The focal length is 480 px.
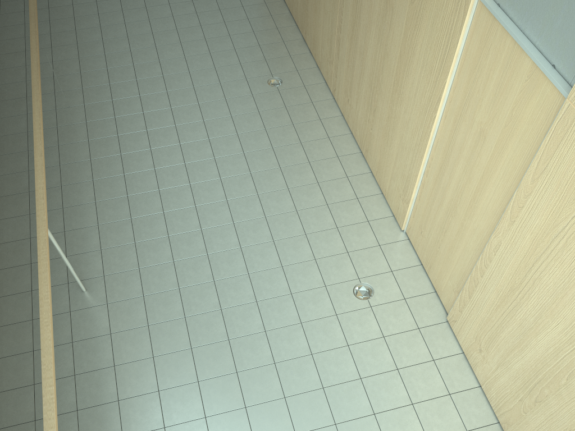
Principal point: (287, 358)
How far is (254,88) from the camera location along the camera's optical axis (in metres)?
5.72

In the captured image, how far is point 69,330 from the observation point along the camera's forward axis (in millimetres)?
4124

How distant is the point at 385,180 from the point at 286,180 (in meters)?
1.02

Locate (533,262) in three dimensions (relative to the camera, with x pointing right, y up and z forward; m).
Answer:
(1.50, 0.58, 2.91)

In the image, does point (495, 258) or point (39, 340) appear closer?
point (495, 258)

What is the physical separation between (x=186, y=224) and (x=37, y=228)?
1.49 meters

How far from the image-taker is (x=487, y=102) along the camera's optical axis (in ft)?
9.91

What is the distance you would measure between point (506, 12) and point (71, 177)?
165 inches

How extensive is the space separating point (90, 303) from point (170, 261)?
815mm

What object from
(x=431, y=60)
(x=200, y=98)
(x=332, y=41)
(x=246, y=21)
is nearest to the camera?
(x=431, y=60)

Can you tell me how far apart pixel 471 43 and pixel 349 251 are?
74.4 inches

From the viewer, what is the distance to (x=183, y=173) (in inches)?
198

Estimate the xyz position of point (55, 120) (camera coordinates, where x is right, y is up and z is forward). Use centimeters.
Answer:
(-264, 270, 543)

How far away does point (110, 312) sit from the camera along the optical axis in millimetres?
4210

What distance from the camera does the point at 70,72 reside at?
19.2 ft

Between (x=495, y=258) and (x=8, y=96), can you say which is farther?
(x=8, y=96)

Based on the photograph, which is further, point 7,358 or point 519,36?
point 7,358

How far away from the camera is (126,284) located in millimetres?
4356

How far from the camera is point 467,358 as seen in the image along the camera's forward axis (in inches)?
157

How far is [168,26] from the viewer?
6.35m

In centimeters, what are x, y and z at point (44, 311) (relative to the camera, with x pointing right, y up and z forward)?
(-163, 31, 319)

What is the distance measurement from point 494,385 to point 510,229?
1210 mm

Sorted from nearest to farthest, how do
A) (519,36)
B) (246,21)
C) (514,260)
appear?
(519,36) < (514,260) < (246,21)
